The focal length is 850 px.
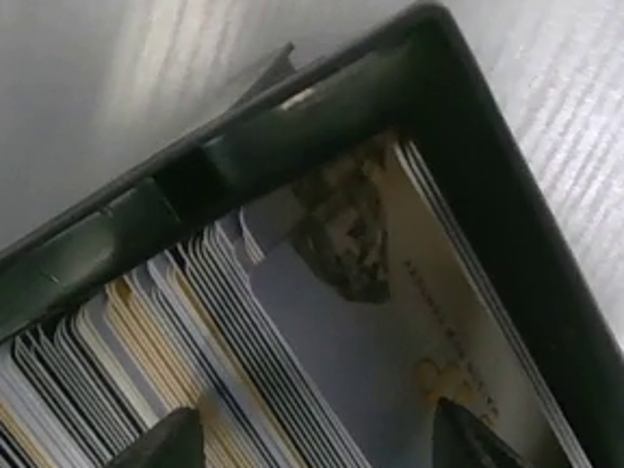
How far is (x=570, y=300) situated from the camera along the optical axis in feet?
0.35

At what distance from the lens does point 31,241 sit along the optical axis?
0.11 meters

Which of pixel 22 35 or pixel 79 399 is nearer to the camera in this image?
pixel 79 399

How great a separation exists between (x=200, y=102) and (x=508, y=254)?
91mm

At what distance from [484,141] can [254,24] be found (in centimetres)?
8.2

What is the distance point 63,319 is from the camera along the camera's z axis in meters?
0.14

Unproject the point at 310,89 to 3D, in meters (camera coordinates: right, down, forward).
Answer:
(0.000, -0.017, 0.102)

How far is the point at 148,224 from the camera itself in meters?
0.11

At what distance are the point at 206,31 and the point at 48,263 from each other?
0.08m

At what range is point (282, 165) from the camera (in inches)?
4.14

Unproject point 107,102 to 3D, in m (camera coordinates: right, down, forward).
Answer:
(-0.042, -0.027, 0.179)

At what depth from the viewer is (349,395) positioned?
14.6cm

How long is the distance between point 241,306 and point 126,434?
0.03m

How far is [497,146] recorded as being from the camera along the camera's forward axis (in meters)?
0.10

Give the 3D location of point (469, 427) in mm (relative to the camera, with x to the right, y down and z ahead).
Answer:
(24, 30, 129)

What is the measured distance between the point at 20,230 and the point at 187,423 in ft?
0.25

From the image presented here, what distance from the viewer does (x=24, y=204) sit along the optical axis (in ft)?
0.62

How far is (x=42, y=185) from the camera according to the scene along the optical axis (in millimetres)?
186
